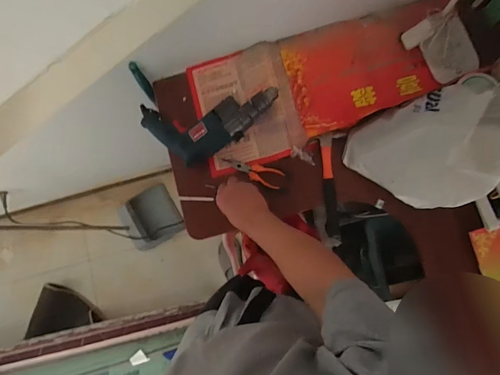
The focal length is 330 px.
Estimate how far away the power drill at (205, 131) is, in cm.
74.0
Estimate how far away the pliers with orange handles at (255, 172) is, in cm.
74.2
